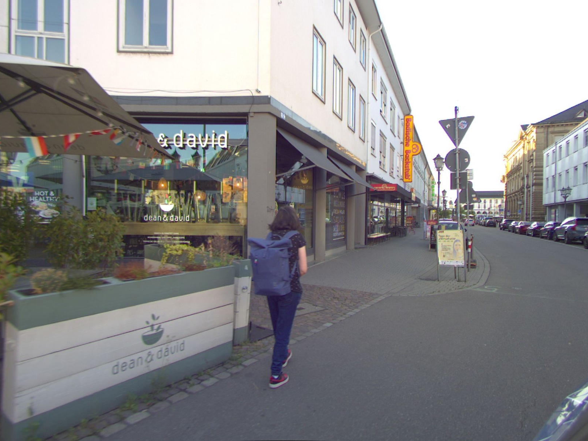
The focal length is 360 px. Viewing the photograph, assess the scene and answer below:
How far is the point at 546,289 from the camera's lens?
7832mm

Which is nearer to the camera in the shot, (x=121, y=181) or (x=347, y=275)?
(x=347, y=275)

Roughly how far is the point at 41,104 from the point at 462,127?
9229 millimetres

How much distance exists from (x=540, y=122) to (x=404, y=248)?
59.3 m

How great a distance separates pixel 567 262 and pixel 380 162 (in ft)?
42.0

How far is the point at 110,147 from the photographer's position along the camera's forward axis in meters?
6.45

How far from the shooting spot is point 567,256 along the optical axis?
14.9m

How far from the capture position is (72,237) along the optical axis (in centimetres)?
534

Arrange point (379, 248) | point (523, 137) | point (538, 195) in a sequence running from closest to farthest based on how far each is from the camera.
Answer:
point (379, 248)
point (538, 195)
point (523, 137)

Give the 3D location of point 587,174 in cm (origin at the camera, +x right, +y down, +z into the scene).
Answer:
(3133, -475, 3966)

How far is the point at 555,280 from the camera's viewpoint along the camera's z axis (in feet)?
29.4

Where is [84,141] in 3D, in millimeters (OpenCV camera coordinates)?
(-3644, -1316, 6244)

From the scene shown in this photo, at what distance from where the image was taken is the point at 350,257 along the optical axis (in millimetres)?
13350

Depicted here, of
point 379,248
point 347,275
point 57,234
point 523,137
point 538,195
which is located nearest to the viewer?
point 57,234

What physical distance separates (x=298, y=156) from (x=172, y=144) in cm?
394

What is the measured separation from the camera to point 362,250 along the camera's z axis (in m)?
16.0

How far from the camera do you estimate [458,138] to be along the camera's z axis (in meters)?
9.53

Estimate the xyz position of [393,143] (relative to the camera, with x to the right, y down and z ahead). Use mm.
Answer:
(7559, -5665, 27832)

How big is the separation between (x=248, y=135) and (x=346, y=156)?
24.5 ft

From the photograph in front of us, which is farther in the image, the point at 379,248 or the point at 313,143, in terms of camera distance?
the point at 379,248

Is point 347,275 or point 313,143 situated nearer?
point 347,275

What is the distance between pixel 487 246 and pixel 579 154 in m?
32.7

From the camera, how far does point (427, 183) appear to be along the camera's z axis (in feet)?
228
